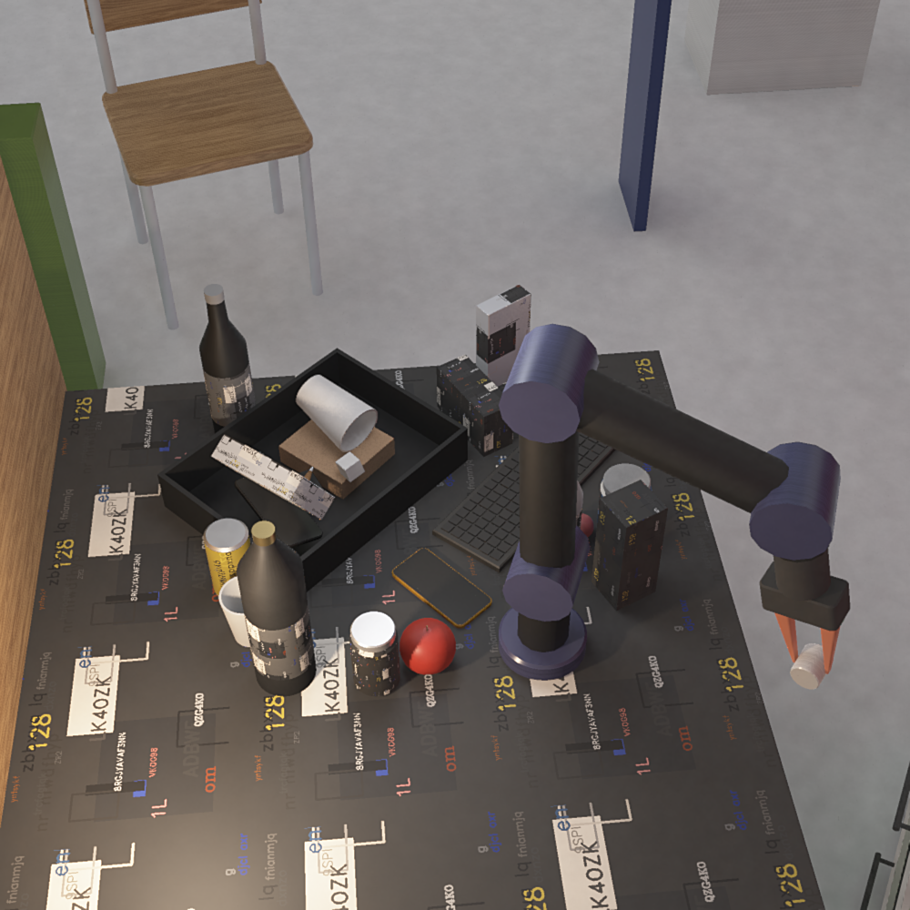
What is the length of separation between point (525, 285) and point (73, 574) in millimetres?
1779

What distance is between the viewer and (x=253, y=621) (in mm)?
1868

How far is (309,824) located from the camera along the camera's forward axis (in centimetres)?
183.9

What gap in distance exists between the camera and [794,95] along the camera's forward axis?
4249 millimetres

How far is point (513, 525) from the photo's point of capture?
2181mm

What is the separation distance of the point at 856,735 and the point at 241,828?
1332 millimetres

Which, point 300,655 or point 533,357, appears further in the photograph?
point 300,655

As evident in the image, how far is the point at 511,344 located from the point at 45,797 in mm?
1053

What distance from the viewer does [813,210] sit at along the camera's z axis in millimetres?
3833

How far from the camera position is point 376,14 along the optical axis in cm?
462.1

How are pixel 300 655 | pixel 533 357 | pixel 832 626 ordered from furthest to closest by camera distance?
1. pixel 300 655
2. pixel 832 626
3. pixel 533 357

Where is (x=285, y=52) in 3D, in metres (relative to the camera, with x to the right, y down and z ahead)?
(-0.545, -1.292, 4.452)

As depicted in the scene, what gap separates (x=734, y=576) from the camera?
2929mm

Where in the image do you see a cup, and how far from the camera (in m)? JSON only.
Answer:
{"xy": [337, 412], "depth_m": 2.211}

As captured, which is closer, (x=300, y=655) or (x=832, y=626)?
(x=832, y=626)

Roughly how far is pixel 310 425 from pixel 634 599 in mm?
616

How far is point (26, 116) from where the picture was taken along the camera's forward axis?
2846 mm

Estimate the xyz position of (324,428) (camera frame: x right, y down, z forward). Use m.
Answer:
(-0.210, -0.043, 2.230)
